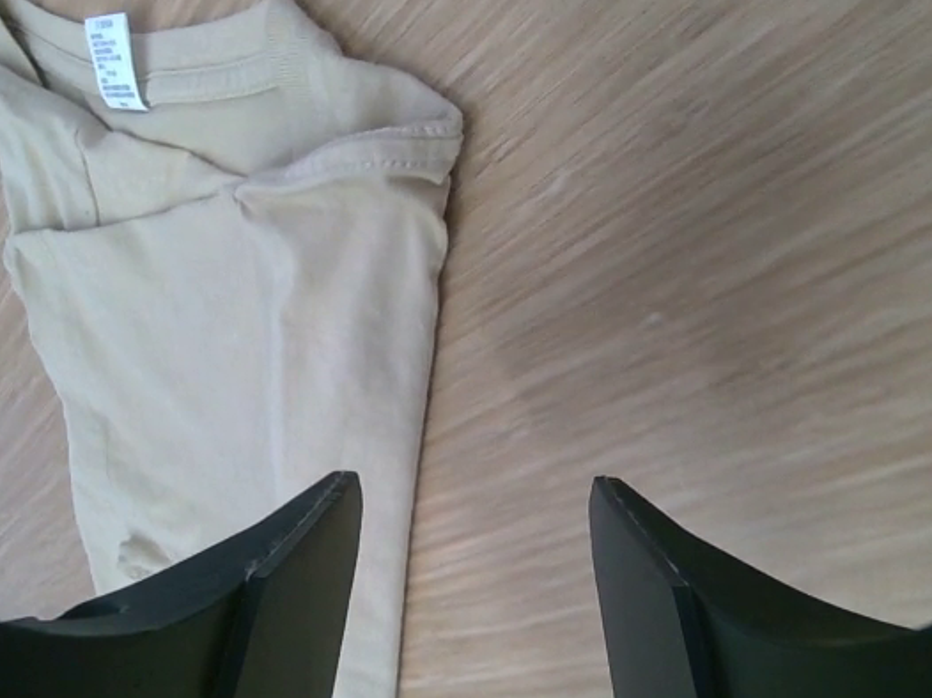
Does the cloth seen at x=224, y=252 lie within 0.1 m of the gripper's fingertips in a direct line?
no
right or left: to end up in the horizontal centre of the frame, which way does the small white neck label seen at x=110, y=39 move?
right
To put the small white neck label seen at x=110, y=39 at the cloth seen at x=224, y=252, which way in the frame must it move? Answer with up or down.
down
